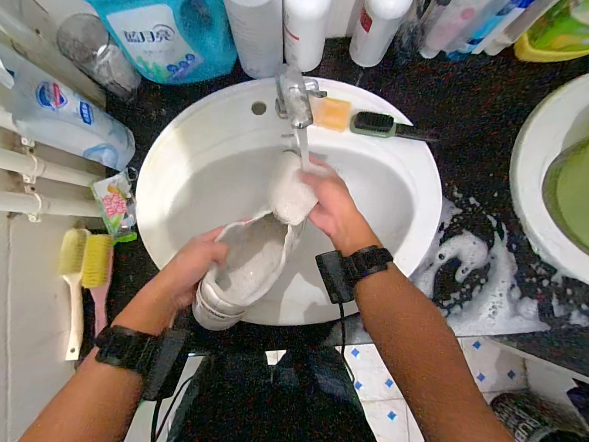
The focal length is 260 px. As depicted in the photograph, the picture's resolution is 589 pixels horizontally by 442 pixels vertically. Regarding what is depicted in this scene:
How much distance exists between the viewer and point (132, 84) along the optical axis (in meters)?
0.468

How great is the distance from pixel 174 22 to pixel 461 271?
624 millimetres

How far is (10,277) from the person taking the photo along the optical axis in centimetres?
35.8

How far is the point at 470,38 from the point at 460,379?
0.538 m

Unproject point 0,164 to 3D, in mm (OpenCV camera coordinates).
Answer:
(-393, -76, 344)

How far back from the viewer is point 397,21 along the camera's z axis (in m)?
0.405

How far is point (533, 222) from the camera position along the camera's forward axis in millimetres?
482

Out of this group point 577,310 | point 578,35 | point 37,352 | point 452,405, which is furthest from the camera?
point 577,310

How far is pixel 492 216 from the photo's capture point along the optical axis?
491mm

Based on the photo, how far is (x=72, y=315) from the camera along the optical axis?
0.444 m

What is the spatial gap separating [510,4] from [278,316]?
62.1cm

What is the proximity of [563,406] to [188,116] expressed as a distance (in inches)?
62.22

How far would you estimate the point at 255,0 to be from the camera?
0.346m

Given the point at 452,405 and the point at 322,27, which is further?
the point at 322,27

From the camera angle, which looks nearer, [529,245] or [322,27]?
[322,27]

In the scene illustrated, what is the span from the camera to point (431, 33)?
460 millimetres

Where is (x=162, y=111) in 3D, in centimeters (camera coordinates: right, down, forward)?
(-26.5, -21.9, 51.7)

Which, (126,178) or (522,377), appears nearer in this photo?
(126,178)

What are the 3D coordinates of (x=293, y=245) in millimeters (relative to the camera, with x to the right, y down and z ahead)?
(-1, 41, 440)

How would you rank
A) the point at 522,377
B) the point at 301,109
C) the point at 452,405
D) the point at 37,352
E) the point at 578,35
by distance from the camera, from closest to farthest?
the point at 452,405 < the point at 301,109 < the point at 37,352 < the point at 578,35 < the point at 522,377

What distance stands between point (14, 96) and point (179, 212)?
24.6 cm

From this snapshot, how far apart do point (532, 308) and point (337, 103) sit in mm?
530

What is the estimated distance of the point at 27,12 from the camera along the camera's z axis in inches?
15.31
